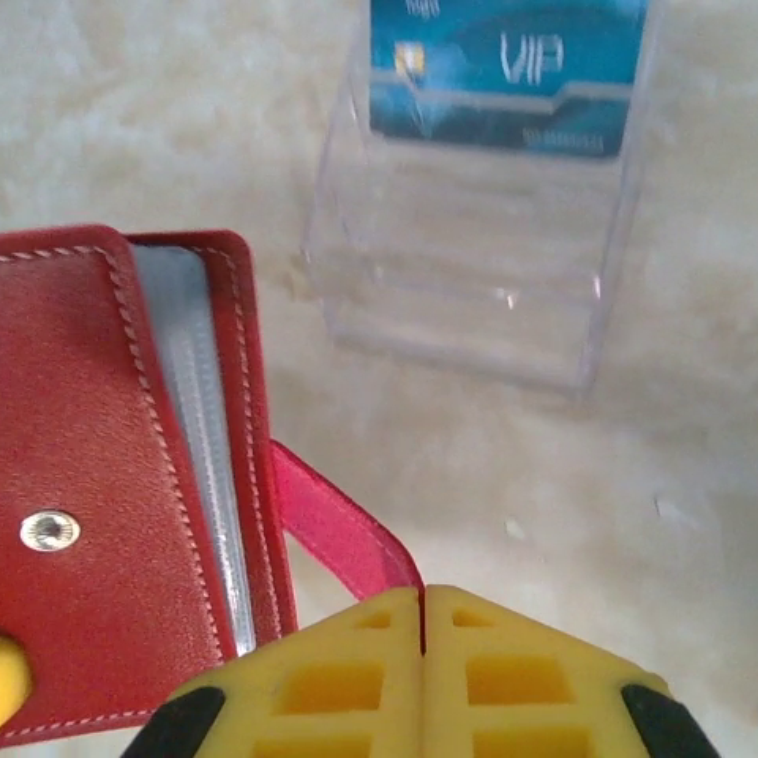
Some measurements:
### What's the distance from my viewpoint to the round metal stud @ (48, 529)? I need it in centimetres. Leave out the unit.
11.3

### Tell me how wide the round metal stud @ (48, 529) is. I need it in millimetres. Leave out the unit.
10

